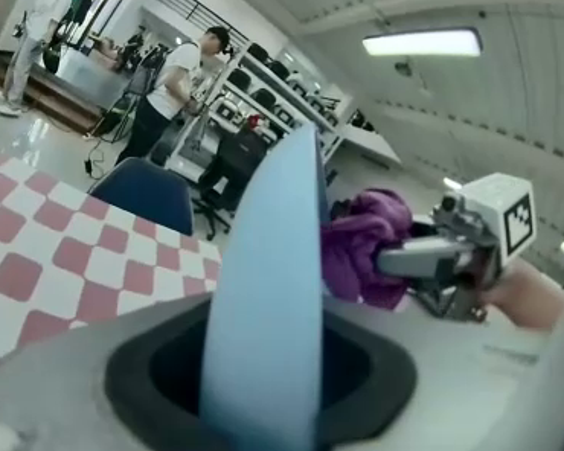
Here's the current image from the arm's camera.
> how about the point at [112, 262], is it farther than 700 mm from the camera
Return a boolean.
false
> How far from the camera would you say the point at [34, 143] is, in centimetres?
It's roughly 122.3 cm from the lens.
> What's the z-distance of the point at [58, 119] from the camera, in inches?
Close to 64.5 in.
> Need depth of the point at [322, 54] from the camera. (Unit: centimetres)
Estimated at 297.4 cm.
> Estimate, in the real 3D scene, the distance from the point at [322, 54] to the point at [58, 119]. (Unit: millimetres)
It's about 3765 mm.
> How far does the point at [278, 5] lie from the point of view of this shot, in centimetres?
Roughly 234.7 cm.
